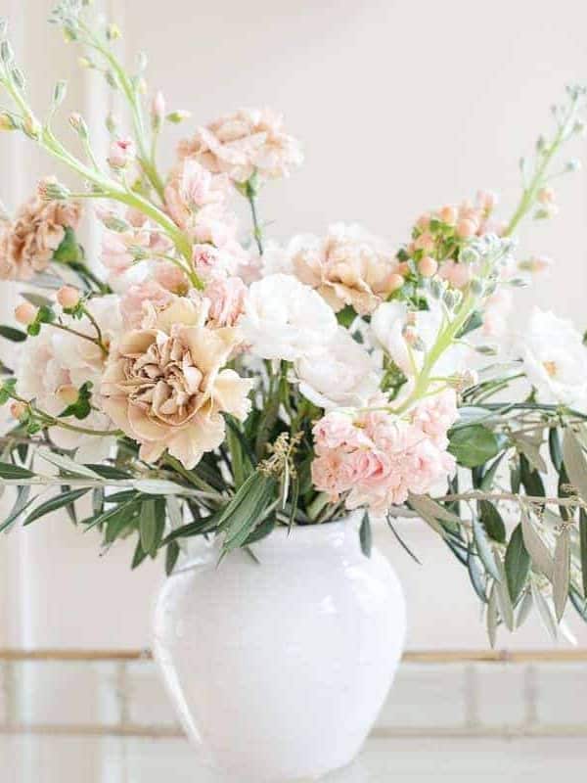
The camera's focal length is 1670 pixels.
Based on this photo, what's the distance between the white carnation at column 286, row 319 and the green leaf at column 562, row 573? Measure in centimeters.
About 19.7 centimetres apart.
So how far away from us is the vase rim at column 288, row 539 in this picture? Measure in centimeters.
I'd say 96.7 centimetres.
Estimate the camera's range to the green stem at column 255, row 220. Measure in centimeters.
Maybe 98.6 centimetres.
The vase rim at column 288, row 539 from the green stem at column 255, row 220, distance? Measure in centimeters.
About 18.8 centimetres, straight-line.
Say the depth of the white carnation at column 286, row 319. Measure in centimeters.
Somewhere near 87.9 centimetres.
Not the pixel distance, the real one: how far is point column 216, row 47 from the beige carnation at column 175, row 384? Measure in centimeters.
Close to 51.9 centimetres.
